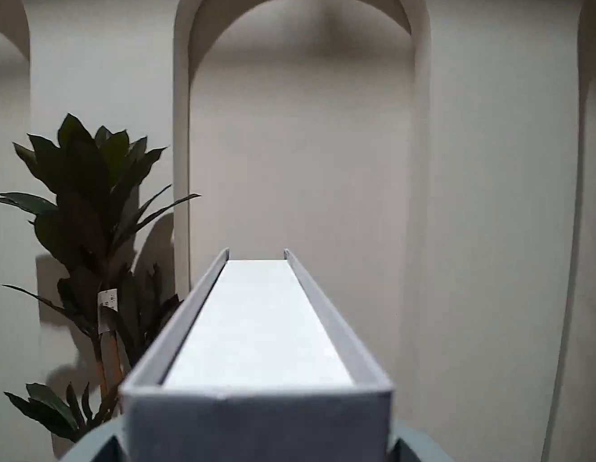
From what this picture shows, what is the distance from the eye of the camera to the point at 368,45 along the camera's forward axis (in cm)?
154.9

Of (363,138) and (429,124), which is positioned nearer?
(429,124)

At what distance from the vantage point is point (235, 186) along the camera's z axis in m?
1.577

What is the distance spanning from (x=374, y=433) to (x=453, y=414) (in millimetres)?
1580

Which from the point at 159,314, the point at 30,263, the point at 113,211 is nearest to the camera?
the point at 113,211

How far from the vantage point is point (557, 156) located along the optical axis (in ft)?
4.543

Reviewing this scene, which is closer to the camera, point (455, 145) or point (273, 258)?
point (455, 145)

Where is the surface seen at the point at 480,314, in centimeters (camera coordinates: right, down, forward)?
(59.7, 26.4, 141.3)

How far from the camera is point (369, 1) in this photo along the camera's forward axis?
60.60 inches

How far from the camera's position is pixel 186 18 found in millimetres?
1440

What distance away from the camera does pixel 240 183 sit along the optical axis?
1575 mm

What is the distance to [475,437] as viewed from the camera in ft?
4.725

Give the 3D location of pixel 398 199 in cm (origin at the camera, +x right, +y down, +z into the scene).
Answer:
(35.6, -11.4, 157.6)

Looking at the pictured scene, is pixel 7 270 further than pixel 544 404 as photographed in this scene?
Yes

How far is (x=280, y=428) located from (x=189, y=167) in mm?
1573

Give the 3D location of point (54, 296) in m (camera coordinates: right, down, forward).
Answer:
(-0.832, 0.213, 1.400)

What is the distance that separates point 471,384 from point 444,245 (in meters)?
0.481

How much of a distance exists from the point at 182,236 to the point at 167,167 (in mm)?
247

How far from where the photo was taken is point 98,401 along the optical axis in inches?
55.29

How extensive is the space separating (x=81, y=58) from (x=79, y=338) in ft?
3.040

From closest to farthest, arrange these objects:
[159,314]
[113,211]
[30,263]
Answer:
[113,211] → [159,314] → [30,263]

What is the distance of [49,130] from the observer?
1.360 m

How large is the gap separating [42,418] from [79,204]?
66.1cm
